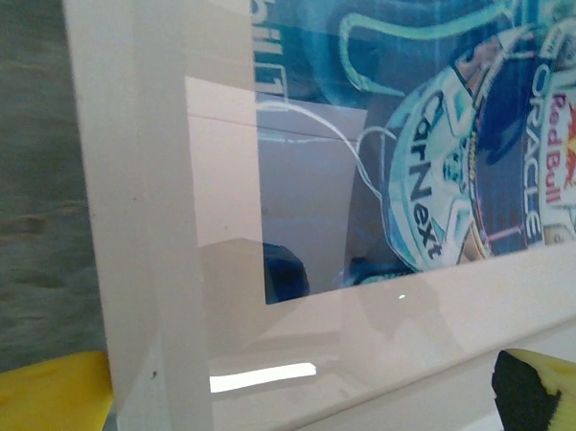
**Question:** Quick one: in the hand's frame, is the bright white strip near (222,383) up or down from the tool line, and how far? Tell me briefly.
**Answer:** Shift 2.4 cm down.

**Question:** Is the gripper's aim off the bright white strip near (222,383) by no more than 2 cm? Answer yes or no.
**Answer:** no

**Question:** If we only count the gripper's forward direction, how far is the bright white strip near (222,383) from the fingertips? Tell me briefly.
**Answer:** The bright white strip near (222,383) is 1.7 cm ahead.

